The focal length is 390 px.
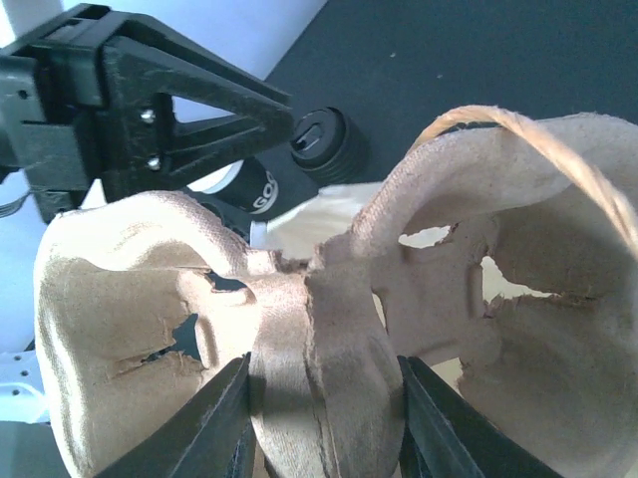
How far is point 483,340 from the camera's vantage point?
0.13m

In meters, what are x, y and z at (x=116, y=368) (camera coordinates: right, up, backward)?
(-0.068, -0.044, -0.133)

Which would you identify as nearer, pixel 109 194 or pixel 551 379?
pixel 551 379

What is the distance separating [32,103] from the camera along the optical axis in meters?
0.13

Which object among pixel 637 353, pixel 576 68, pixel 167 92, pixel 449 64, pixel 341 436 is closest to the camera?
pixel 341 436

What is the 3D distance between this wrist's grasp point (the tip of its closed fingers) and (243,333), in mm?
39

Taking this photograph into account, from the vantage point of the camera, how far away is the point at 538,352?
0.423 feet

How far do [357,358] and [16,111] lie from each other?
0.14m

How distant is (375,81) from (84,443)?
0.53m

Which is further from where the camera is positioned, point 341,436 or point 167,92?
point 167,92

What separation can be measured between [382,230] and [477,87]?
46.0 cm

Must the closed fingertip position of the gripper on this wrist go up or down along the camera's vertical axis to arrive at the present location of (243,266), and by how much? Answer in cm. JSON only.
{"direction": "up", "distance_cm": 2.8}

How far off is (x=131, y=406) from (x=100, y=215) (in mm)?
79

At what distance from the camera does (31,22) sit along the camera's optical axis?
0.520 ft

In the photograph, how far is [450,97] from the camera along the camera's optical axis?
1.557ft

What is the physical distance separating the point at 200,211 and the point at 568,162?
0.261 feet

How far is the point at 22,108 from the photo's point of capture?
12.7 cm

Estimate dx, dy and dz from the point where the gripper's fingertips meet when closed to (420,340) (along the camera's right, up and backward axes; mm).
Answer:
(31, 1, -31)

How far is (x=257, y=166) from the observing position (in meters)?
0.51

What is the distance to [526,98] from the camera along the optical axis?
42.7cm

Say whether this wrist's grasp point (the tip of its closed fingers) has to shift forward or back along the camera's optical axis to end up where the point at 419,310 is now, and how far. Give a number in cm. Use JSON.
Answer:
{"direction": "forward", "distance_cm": 3.0}

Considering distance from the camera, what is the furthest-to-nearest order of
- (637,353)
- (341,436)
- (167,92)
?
(167,92)
(637,353)
(341,436)

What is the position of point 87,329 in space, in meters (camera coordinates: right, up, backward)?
(-0.074, -0.029, -0.126)

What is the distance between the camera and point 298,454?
8.0cm

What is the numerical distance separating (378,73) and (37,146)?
0.49 meters

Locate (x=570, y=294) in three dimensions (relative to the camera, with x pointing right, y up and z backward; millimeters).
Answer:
(84, -18, -128)

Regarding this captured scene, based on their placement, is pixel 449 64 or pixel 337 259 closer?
pixel 337 259
